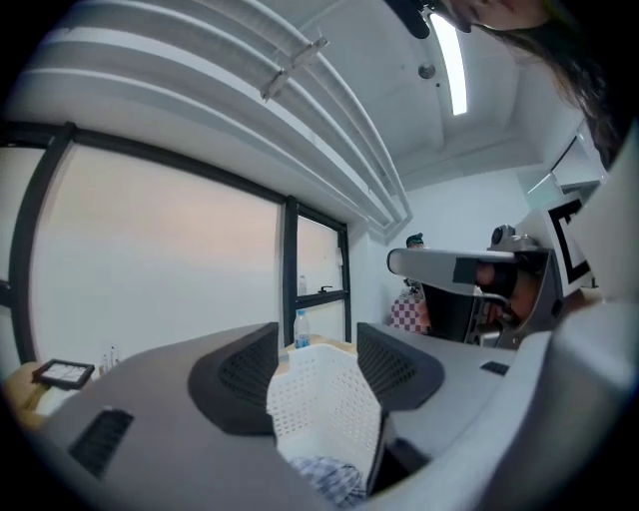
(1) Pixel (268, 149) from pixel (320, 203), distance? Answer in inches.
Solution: 28.1
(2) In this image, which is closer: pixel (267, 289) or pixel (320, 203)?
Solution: pixel (267, 289)
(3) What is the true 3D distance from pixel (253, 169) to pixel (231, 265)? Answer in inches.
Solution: 25.5
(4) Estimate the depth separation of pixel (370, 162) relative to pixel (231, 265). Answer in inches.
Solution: 54.1
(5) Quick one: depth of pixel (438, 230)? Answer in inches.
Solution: 78.9
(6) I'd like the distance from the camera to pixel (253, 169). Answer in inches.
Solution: 34.3
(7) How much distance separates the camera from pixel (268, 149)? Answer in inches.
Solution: 30.9
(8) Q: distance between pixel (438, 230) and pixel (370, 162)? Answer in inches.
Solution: 61.9
